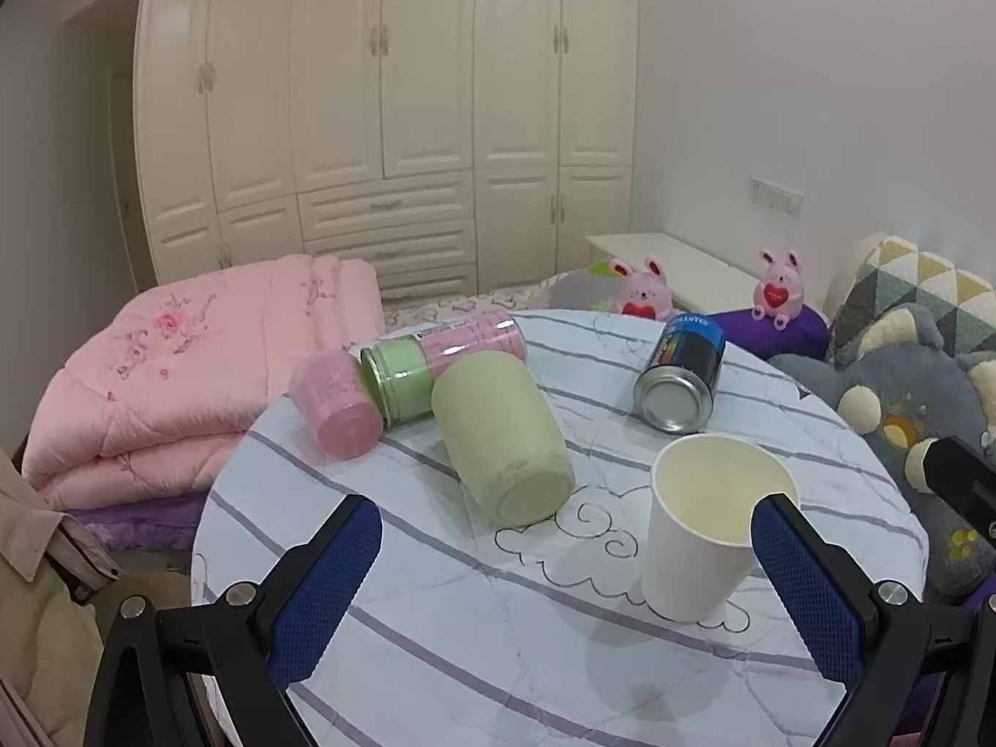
How far should the jaws open to grab the pale green cup at (498, 427)? 7.0 centimeters
I'm curious how long the pale green cup at (498, 427) is. 12.0 centimeters
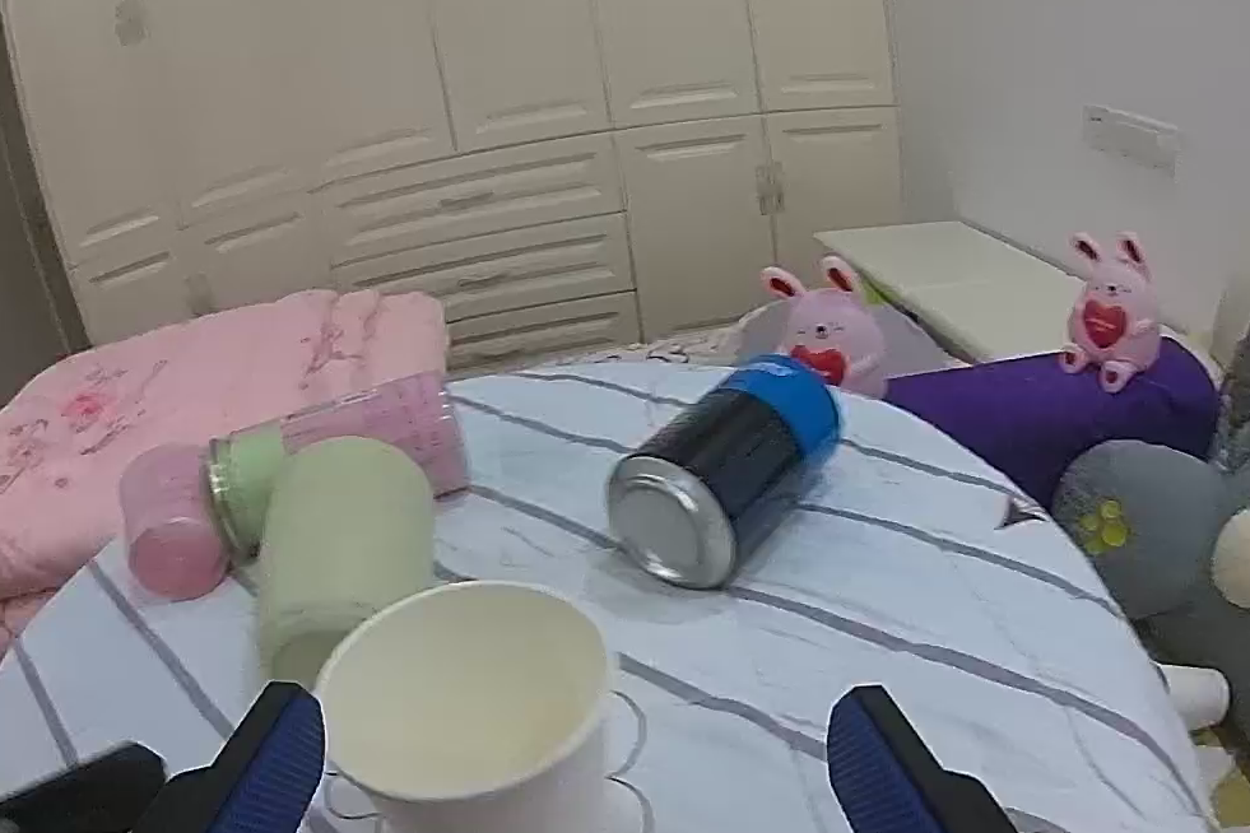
How far should the jaws open to grab the blue can? 6.3 centimeters
